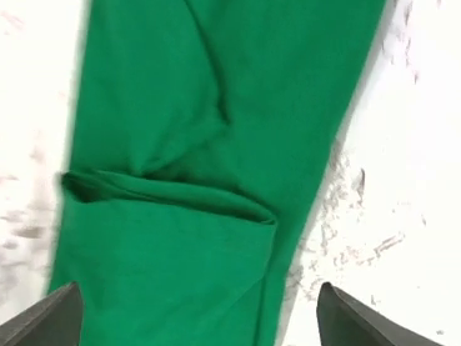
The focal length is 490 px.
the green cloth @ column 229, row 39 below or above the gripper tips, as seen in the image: Above.
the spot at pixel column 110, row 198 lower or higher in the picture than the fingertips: Higher.
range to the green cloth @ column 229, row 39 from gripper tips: 7.0 inches.
